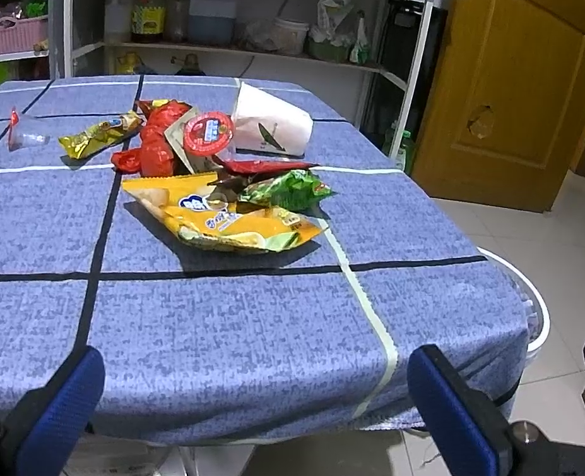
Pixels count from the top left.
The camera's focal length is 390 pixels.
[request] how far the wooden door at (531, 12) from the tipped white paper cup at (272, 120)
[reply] The segment joining the wooden door at (531, 12) and the tipped white paper cup at (272, 120) has a length of 49.3 inches.
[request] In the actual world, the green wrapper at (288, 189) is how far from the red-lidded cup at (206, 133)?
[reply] A string stretched from the green wrapper at (288, 189) to the red-lidded cup at (206, 133) would measure 3.6 inches.
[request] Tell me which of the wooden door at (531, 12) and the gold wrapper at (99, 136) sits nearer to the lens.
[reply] Between the wooden door at (531, 12) and the gold wrapper at (99, 136), the one that comes first in depth is the gold wrapper.
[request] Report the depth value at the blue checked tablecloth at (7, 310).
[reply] In camera coordinates, the blue checked tablecloth at (7, 310) has a depth of 6.9 inches.
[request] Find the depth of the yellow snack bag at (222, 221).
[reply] From the lens, the yellow snack bag at (222, 221) is about 10.5 inches away.
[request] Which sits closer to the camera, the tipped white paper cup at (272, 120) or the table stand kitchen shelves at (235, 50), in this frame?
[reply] Of the table stand kitchen shelves at (235, 50) and the tipped white paper cup at (272, 120), the one nearer the lens is the tipped white paper cup.
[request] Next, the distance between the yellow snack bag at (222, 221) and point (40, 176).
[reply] Measured point to point, the yellow snack bag at (222, 221) and point (40, 176) are 7.4 inches apart.
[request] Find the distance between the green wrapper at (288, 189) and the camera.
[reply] From where the picture was taken, the green wrapper at (288, 189) is about 11.9 inches away.
